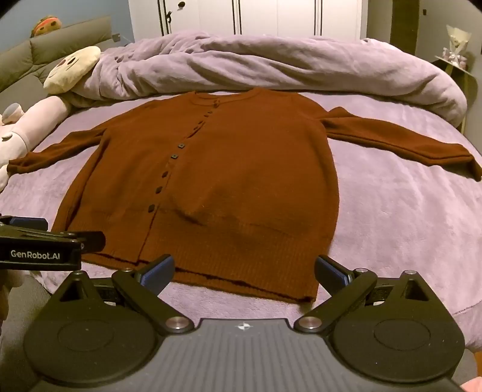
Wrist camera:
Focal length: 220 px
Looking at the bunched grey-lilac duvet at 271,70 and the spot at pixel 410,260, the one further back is the bunched grey-lilac duvet at 271,70.
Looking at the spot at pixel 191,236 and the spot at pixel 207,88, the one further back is the spot at pixel 207,88.
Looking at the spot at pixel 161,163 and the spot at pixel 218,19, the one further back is the spot at pixel 218,19.
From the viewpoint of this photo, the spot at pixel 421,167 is 29.6cm away.
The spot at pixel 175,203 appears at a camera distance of 25.8cm.
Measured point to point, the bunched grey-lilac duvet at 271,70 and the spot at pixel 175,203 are 49.5cm apart.
